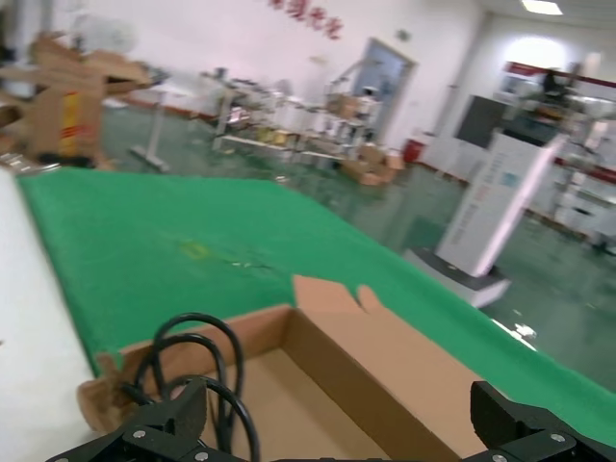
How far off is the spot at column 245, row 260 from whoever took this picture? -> Depth: 56.6 centimeters.
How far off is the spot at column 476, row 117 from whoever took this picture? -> Depth: 600.8 centimeters.
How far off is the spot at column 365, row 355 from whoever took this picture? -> Depth: 38.7 centimeters.
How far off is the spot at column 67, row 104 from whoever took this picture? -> Depth: 149.5 centimeters.
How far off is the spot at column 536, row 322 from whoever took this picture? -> Depth: 258.0 centimeters.
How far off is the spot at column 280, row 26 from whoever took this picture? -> Depth: 454.9 centimeters.
